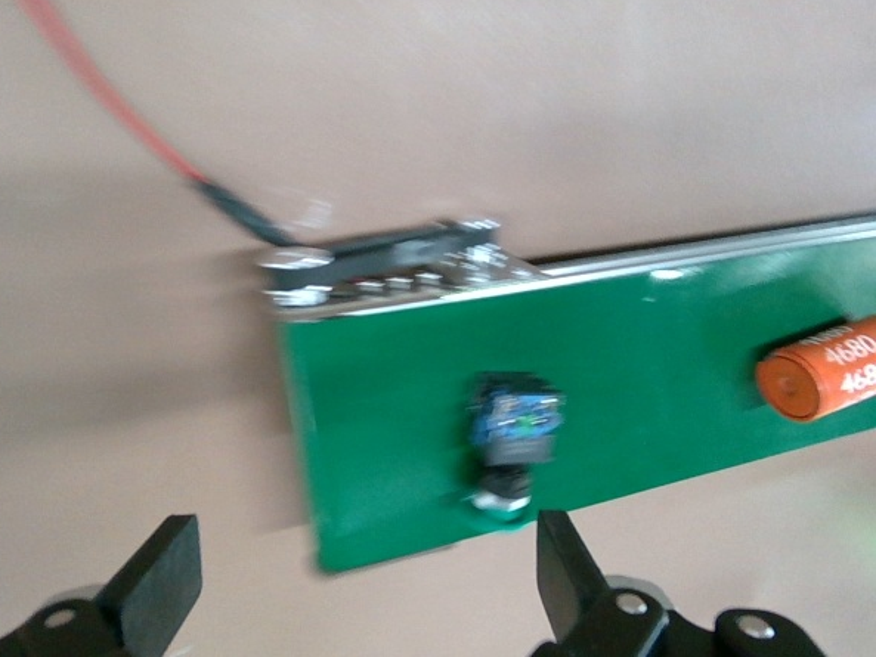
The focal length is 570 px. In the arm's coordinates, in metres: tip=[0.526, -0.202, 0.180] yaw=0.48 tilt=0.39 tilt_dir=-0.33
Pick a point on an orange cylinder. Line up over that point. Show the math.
Orange cylinder: pixel (819, 375)
Going straight down, the gripper lands at: (317, 357)
Gap right in the image ≈ 0.277 m
Gap up in the image ≈ -0.039 m
Image right, in the arm's axes = (cos(yaw), sin(yaw)) = (cos(0.48), sin(0.48)) = (0.887, 0.462)
Image up, in the arm's axes = (-sin(yaw), cos(yaw)) = (-0.462, 0.887)
Move = gap right × image right + gap up × image up = 0.277 × (0.887, 0.462) + (-0.039) × (-0.462, 0.887) = (0.264, 0.093) m
Target = tip + move = (0.526, -0.202) + (0.264, 0.093) = (0.790, -0.109) m
Length of the move = √(0.264² + 0.093²) = 0.280 m
Already lined up (within 0.02 m)? 0.280 ≥ 0.02, so no
